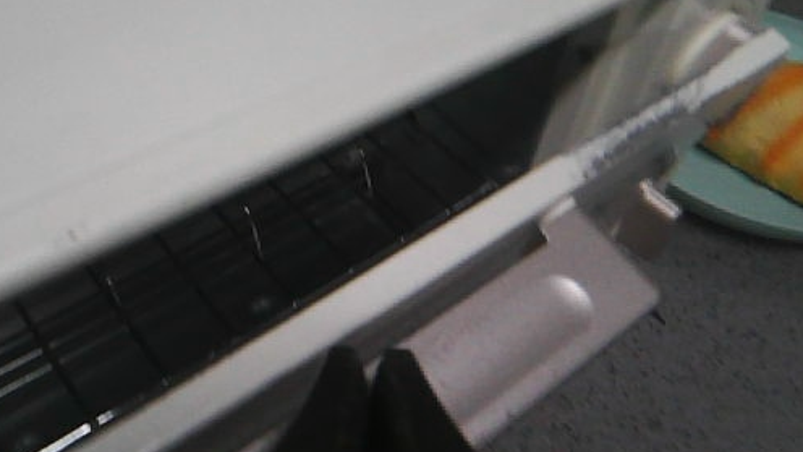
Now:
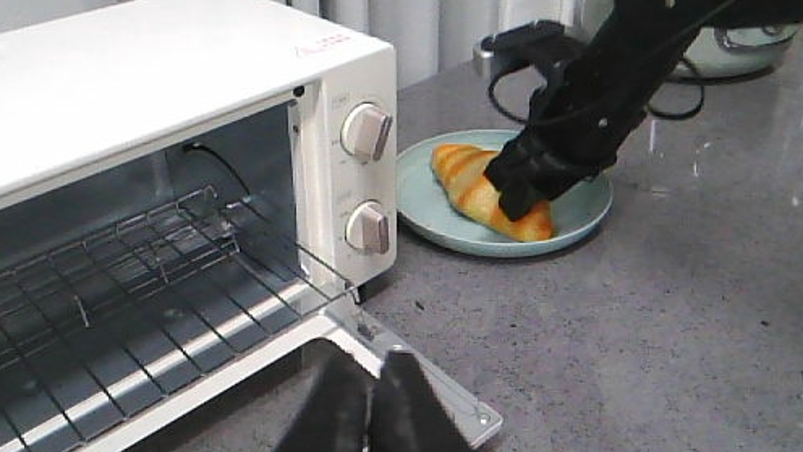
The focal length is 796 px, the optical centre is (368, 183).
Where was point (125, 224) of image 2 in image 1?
hidden
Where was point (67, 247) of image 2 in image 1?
hidden
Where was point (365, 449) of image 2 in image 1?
on the gripper
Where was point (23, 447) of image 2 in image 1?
out of view
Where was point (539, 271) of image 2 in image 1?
out of view
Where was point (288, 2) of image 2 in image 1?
out of view
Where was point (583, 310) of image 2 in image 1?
out of view
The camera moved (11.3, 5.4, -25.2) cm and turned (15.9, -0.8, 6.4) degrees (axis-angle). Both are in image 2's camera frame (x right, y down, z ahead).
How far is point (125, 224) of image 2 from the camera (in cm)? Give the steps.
In image 1: hidden, so can't triangulate
Depth by eye ~ 58.3 cm
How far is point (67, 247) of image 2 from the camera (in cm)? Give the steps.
In image 1: hidden, so can't triangulate
Depth by eye ~ 55.9 cm
